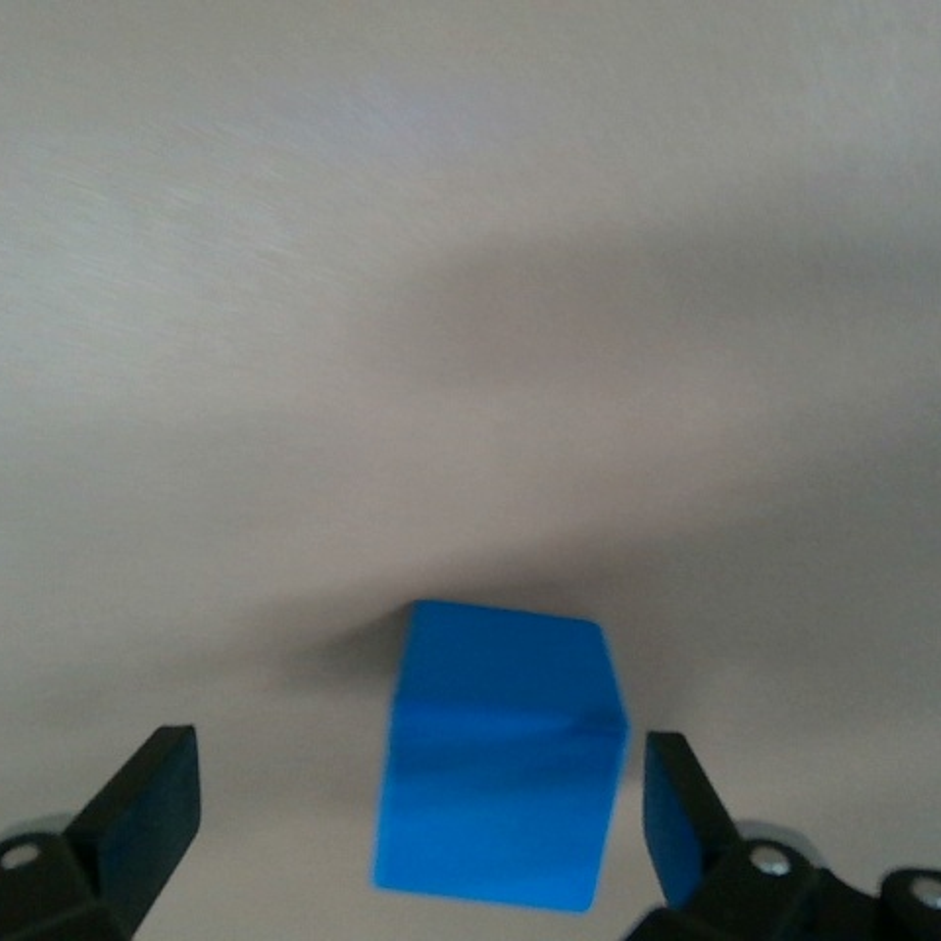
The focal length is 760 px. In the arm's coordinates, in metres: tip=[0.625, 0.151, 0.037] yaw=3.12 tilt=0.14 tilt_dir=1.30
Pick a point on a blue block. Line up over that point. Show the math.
Blue block: at (500, 757)
Going straight down, the gripper lands at: (429, 749)
Error right in the image ~ 0.015 m
Error up in the image ~ 0.002 m
Image right, in the arm's axes = (cos(yaw), sin(yaw)) = (cos(3.12), sin(3.12)) = (-1.000, 0.022)
Image up, in the arm's axes = (-sin(yaw), cos(yaw)) = (-0.022, -1.000)
Move = error right * image right + error up * image up = 0.015 * (-1.000, 0.022) + 0.002 * (-0.022, -1.000) = (-0.015, -0.002) m
Goal = tip + move = (0.625, 0.151) + (-0.015, -0.002) = (0.610, 0.149) m
Distance to move = sqrt((-0.015)**2 + (-0.002)**2) = 0.015 m
Lined up to begin with (within 0.02 m)? 0.015 < 0.02, so yes
